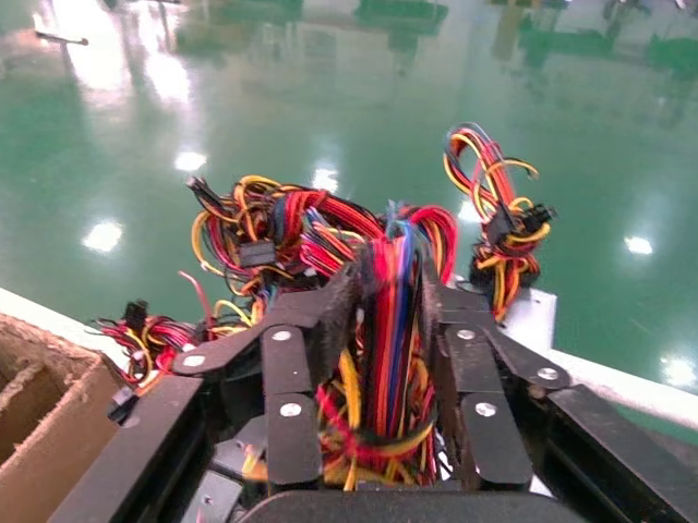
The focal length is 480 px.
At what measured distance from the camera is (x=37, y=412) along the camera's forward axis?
0.37m

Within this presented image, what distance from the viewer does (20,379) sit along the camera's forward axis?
35.9 cm

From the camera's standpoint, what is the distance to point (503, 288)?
285 millimetres

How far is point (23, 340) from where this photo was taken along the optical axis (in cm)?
36.8

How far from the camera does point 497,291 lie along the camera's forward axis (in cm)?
28.6

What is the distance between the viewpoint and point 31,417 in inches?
14.36
